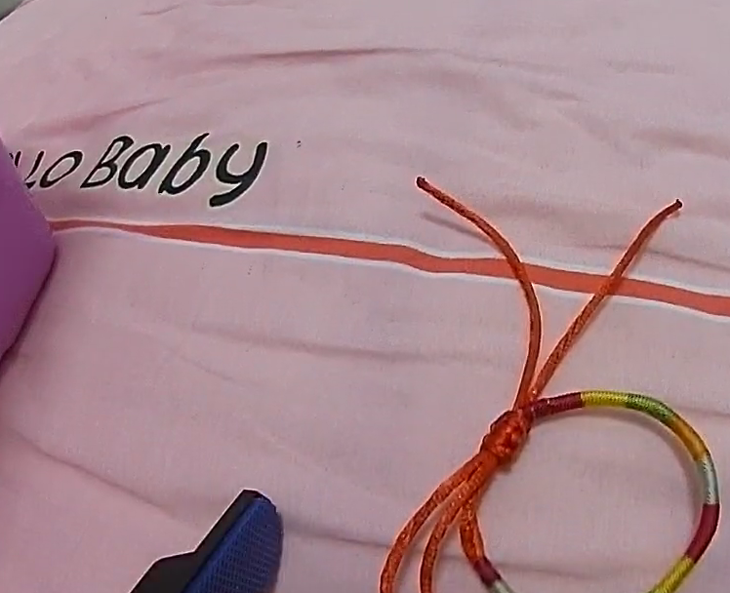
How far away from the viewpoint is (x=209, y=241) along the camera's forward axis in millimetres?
169

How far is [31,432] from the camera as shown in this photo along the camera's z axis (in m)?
0.147

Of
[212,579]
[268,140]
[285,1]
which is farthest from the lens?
[285,1]

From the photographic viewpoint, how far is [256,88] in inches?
8.50

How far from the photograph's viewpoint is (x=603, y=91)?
0.176 metres

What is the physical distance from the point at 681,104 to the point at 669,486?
128mm

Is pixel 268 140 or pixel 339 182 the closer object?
pixel 339 182

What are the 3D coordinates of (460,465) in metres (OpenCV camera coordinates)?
(0.018, 0.033, 0.113)

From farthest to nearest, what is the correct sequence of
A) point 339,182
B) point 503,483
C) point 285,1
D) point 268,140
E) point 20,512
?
point 285,1 → point 268,140 → point 339,182 → point 20,512 → point 503,483

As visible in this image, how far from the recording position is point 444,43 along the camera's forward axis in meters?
0.210

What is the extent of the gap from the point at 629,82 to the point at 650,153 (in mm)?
39

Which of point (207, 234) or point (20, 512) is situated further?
point (207, 234)

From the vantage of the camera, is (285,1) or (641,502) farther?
(285,1)

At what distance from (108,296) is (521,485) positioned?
128mm

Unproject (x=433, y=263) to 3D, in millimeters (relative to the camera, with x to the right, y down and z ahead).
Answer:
(17, -8, 145)

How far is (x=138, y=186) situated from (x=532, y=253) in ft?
0.444

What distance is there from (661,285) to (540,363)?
3.6 centimetres

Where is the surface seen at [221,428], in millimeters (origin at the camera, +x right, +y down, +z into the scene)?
(-34, 29, 131)

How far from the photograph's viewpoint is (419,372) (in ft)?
0.420

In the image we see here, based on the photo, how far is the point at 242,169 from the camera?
18.6cm

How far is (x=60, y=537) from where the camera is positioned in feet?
0.410

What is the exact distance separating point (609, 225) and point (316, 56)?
138 mm

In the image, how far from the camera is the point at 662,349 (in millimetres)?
117
